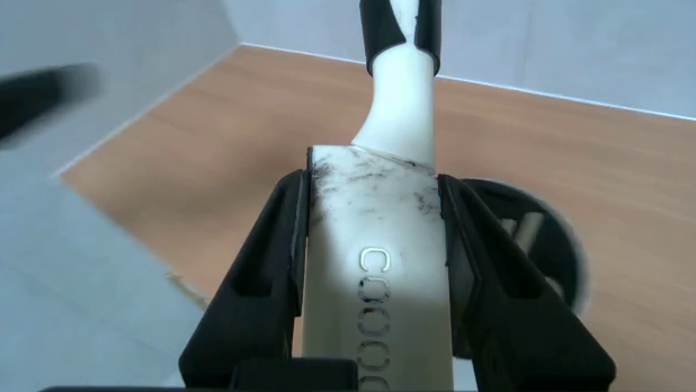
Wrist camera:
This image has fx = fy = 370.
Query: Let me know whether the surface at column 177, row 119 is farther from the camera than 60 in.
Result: no
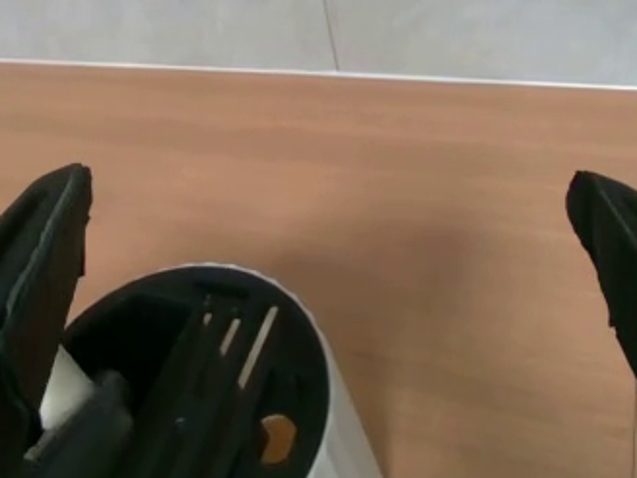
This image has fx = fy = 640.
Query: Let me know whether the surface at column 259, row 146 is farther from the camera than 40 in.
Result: no
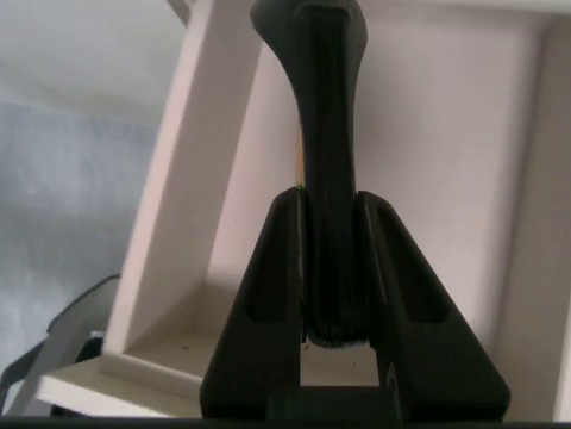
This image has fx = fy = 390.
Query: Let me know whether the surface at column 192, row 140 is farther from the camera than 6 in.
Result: yes
